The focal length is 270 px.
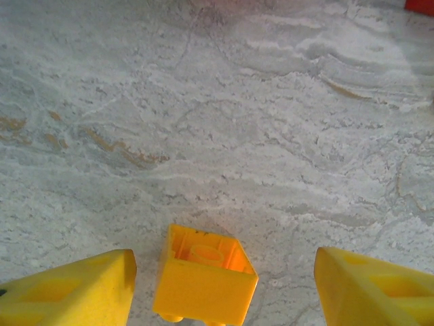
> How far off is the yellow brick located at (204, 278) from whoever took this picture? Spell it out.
Three inches
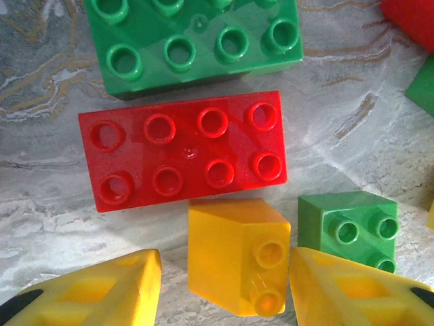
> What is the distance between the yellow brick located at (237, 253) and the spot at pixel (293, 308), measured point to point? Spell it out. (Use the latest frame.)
Two inches
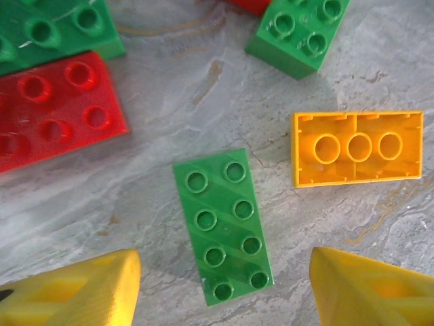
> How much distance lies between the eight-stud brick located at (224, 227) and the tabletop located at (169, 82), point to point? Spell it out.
Three inches
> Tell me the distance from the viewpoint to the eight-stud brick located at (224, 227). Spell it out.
Four inches
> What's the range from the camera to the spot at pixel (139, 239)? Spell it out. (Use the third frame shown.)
Five inches
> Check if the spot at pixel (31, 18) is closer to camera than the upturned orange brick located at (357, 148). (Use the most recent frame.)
Yep
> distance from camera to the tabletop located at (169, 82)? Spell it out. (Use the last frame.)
Five inches
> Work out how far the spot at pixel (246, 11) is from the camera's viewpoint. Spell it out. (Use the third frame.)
Five inches
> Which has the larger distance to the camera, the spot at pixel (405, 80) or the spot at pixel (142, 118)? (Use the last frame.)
The spot at pixel (405, 80)
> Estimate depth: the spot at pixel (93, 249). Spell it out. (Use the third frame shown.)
Five inches
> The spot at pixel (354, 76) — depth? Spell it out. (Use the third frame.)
Five inches
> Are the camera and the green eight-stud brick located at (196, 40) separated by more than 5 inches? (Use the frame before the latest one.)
Nope
